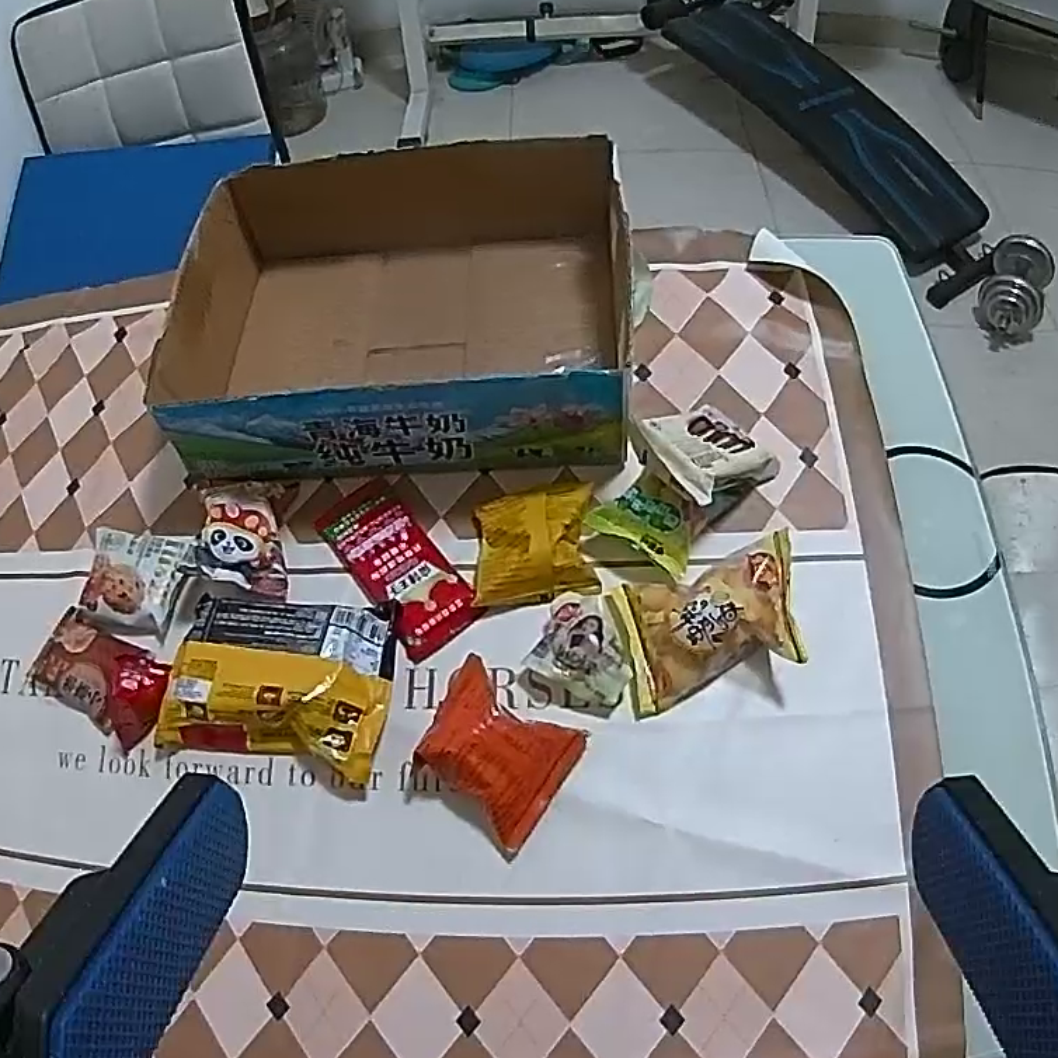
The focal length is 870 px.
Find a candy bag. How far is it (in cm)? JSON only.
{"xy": [500, 757], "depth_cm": 51.4}
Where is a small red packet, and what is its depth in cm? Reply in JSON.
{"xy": [368, 529], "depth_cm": 60.9}
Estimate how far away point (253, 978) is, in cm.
46.0
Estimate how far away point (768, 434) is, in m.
0.639
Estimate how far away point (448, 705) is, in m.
0.538
